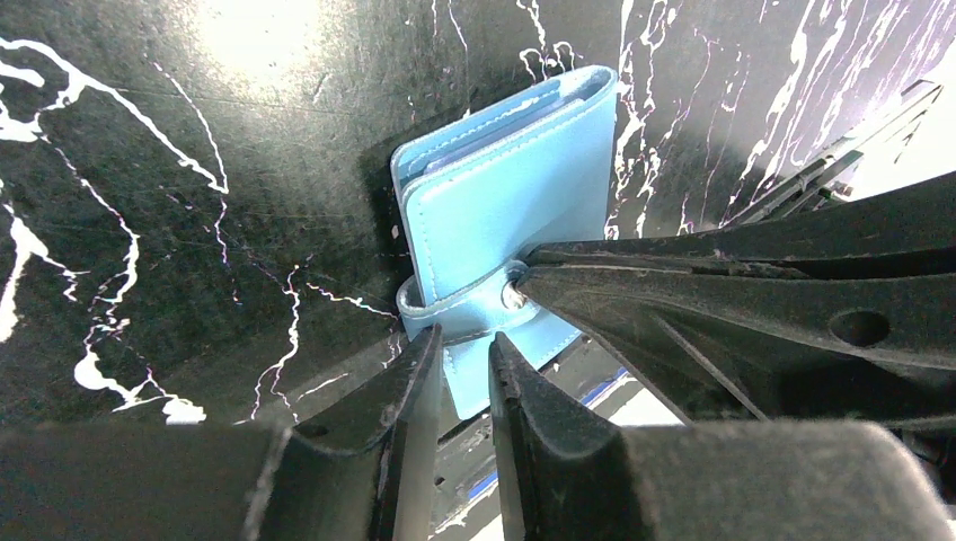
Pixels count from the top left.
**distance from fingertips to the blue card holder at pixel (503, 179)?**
Roughly 5.0 centimeters.

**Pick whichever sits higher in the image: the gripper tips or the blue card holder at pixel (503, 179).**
The blue card holder at pixel (503, 179).

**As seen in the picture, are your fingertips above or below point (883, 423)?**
Above.

